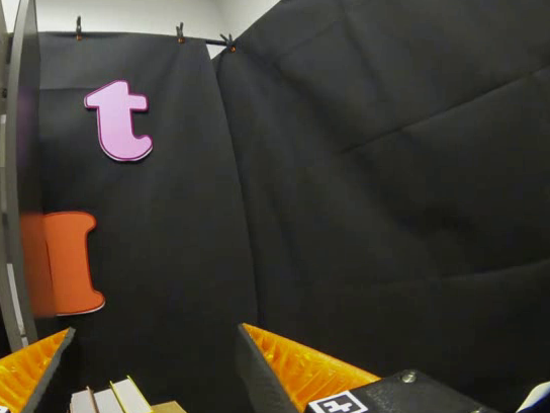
- Is the surface at x=413, y=316 nearer to the point the photo was taken from than the surface at x=186, y=157? True or false?
- True.
- how far away is the surface at x=135, y=335 from the camera in this shot
(in cm) No need to be exact.
- 83 cm.
- Work out whether the surface at x=29, y=147 or the surface at x=203, y=282 is the more distant one.
- The surface at x=203, y=282.
- How far does the surface at x=267, y=76 lie from the point of view of this shot? (in cm) No need to be exact.
- 110 cm.
- For this image, determine the depth of the surface at x=109, y=152. (in cm) No need to be exact.
- 88 cm.
